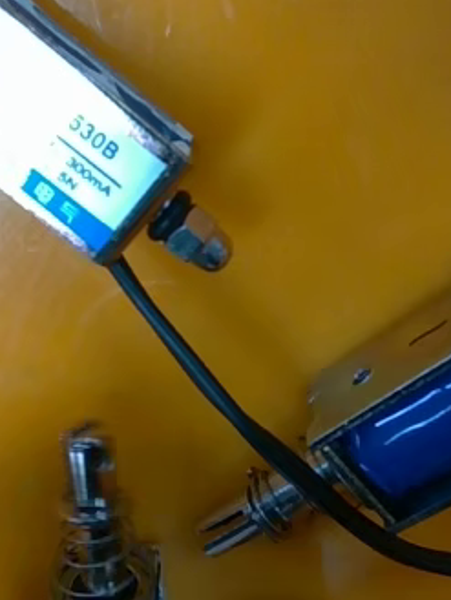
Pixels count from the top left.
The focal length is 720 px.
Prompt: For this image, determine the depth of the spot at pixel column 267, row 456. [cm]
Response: That's 8.4 centimeters.

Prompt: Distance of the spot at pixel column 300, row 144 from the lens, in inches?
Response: Estimated at 3.1 inches.

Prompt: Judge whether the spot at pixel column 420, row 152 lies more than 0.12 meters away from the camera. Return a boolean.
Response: false

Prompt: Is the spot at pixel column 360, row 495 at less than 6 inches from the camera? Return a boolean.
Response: true

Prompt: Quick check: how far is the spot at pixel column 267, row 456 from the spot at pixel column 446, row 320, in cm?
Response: Around 2.5 centimeters, point to point.

